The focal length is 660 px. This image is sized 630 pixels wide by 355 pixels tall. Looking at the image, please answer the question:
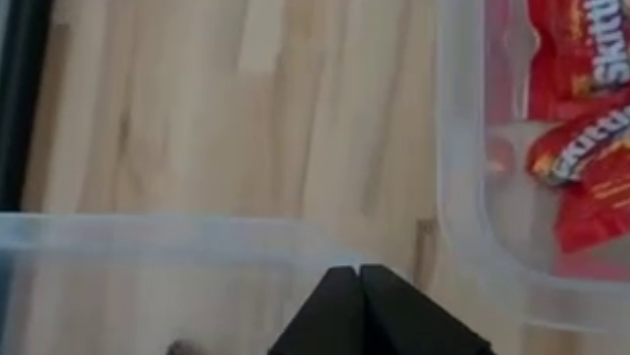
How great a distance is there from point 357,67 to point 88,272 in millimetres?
193

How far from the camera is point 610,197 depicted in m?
0.264

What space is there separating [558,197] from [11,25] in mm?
323

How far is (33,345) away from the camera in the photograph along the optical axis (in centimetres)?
37.9

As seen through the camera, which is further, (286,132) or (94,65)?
(94,65)

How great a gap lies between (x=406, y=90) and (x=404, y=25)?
3.4cm

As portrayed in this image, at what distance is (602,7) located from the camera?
0.294 m

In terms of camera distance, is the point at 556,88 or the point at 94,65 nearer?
the point at 556,88

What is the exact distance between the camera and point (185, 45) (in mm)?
373

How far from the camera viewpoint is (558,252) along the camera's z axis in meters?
0.305

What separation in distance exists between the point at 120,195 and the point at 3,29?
127 mm

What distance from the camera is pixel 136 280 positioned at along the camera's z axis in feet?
1.198

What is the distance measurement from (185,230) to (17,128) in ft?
0.787

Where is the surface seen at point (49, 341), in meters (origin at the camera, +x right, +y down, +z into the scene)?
(-0.156, 0.096, 0.377)

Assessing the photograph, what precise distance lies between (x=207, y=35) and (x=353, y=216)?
5.23 inches

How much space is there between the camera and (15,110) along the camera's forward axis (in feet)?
1.258

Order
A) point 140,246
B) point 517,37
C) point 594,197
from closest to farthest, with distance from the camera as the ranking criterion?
point 140,246, point 594,197, point 517,37

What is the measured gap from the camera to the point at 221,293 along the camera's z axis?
350 millimetres

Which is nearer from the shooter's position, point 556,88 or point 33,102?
point 556,88

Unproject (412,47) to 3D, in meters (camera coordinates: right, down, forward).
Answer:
(0.049, -0.066, 0.336)

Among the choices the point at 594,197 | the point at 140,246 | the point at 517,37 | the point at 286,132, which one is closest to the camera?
the point at 140,246

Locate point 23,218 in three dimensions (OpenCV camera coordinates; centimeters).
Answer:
(-9.7, 1.3, 21.3)

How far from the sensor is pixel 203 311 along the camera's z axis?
35.1 centimetres
